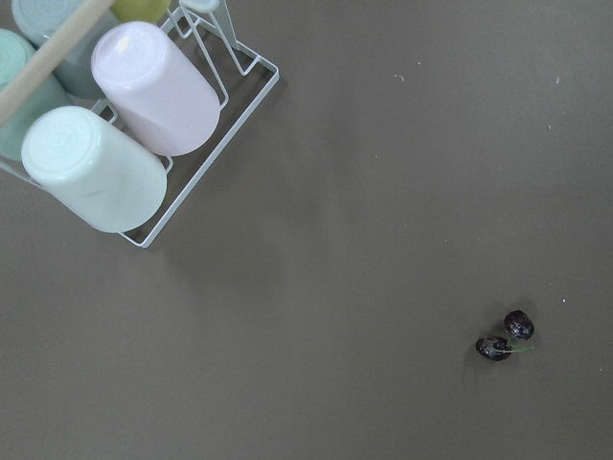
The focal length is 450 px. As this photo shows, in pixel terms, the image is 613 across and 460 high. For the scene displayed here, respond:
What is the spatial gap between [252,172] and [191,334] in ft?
0.552

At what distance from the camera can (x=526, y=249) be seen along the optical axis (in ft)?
1.416

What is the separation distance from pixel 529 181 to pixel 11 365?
0.529 meters

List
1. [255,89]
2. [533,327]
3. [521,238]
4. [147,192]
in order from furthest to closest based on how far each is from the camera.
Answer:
[255,89]
[521,238]
[533,327]
[147,192]

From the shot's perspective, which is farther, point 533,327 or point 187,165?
point 187,165

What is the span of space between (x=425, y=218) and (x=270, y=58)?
9.10 inches

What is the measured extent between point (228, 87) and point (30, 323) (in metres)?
0.301

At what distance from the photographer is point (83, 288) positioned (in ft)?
1.400

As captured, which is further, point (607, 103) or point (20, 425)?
point (607, 103)

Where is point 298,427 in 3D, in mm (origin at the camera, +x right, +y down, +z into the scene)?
(-8, 177, 403)

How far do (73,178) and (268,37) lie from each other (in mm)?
280

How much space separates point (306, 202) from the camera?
1.448 feet

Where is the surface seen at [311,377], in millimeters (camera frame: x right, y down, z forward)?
(4, 133, 411)

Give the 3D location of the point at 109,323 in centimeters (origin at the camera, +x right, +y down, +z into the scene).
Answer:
(-18.6, 8.6, 42.1)

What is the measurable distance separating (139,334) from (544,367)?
378mm

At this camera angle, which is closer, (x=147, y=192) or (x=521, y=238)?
(x=147, y=192)

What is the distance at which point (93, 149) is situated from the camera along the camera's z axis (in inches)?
11.12

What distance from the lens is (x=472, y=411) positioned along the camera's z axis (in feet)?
1.329

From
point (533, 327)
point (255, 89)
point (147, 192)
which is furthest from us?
point (255, 89)

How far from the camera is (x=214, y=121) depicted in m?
0.364

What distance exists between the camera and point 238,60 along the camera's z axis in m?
0.469

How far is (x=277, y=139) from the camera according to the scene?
1.487 ft

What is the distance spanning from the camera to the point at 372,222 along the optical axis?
43.7cm
